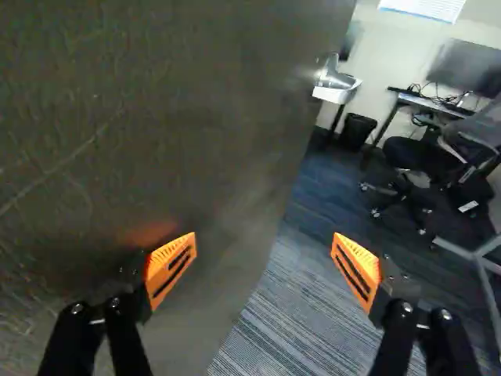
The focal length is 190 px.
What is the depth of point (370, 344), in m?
0.910
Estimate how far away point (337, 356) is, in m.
0.860
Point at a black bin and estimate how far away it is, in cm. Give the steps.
Position in the image: (358, 125)
Edges: (352, 150), (362, 116)
Size in pixels = sqrt((362 - 352)^2 + (150 - 116)^2) = 35 px
Real size: about 42.6 cm
Depth = focal length * real size / size in pixels = 190 * 42.6 / 35 = 231.3 cm
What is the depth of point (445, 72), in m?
1.755
